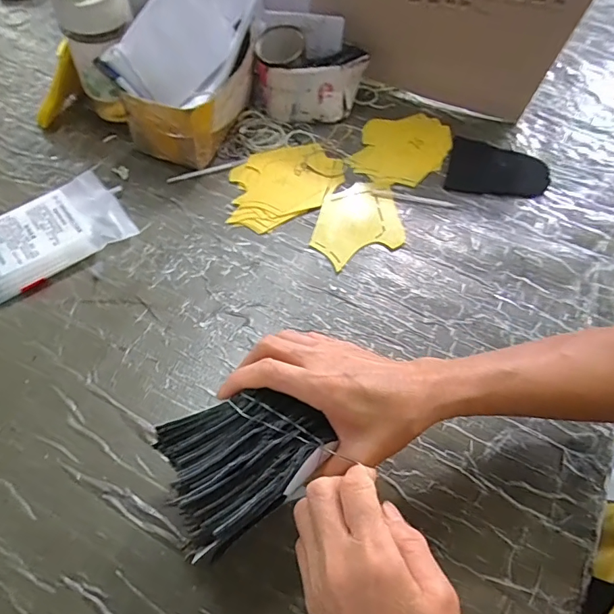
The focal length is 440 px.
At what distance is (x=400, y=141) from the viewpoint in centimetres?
61.7

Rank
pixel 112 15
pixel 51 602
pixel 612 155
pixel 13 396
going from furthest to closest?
pixel 612 155
pixel 112 15
pixel 13 396
pixel 51 602

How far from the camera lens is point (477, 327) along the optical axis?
0.48m

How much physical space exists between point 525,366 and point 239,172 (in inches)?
15.88

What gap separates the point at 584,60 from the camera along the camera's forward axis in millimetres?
733

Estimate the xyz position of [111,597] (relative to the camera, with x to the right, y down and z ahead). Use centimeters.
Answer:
(-15.1, 22.5, 32.4)

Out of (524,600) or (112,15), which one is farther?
(112,15)

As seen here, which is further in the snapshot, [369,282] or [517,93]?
[517,93]

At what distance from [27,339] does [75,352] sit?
0.176 ft

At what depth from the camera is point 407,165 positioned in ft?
1.93

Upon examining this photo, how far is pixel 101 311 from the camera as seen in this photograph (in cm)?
45.6

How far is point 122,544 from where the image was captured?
34.4 cm

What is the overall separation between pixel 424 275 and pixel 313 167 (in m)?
0.20

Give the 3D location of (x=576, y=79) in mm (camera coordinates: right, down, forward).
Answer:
(399, -337, 707)

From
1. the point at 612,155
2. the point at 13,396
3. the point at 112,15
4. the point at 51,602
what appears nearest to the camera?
the point at 51,602

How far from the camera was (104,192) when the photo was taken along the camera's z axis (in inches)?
20.22

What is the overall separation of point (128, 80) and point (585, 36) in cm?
72.3

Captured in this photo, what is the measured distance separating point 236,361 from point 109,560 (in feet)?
0.66

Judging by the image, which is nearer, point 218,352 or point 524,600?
point 524,600

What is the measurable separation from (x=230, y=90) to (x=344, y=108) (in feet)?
0.56

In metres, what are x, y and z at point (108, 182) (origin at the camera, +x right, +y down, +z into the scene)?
(-0.250, -0.156, 0.549)

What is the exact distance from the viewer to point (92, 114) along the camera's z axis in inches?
23.90

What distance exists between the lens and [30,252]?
45.7 centimetres
